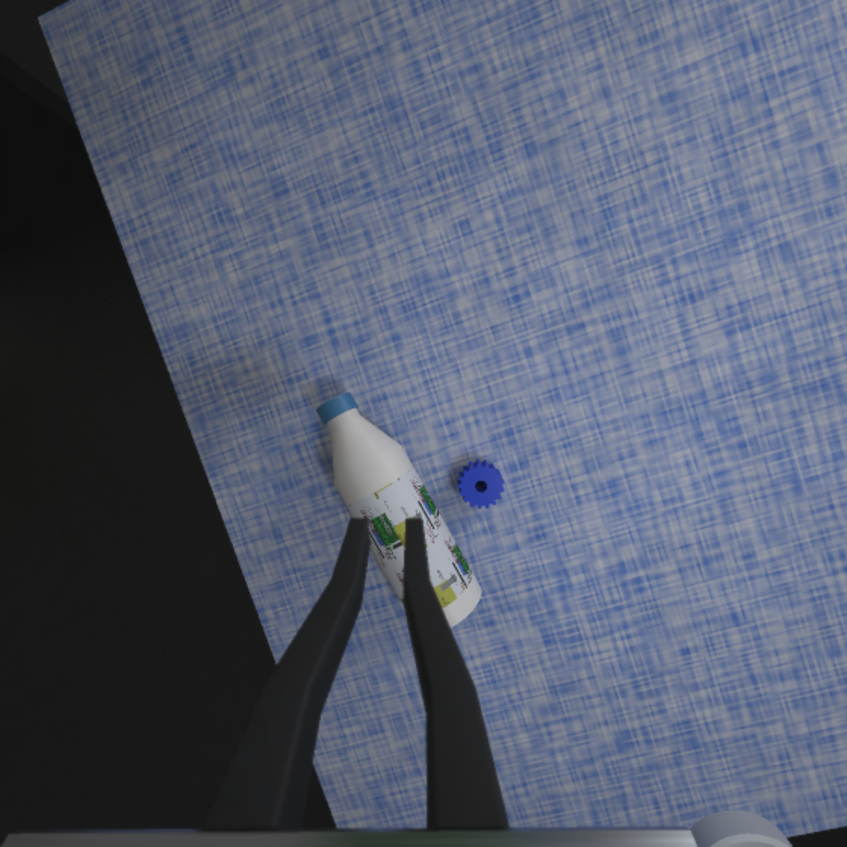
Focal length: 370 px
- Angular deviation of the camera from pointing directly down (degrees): 6°
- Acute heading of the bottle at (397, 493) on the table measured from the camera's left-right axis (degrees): 61°
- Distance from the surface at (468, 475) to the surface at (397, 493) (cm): 6.2 centimeters
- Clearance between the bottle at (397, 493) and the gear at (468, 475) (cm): 2.1 centimeters
